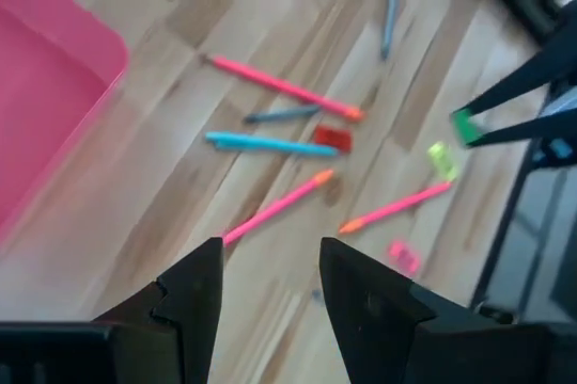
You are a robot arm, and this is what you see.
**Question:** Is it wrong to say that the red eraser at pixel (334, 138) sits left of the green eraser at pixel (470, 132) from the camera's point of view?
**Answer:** no

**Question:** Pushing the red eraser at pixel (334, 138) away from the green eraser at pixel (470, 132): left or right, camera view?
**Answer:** left

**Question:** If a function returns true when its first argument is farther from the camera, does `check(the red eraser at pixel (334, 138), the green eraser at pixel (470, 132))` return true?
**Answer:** yes

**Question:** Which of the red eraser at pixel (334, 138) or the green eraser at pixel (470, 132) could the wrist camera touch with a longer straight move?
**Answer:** the red eraser

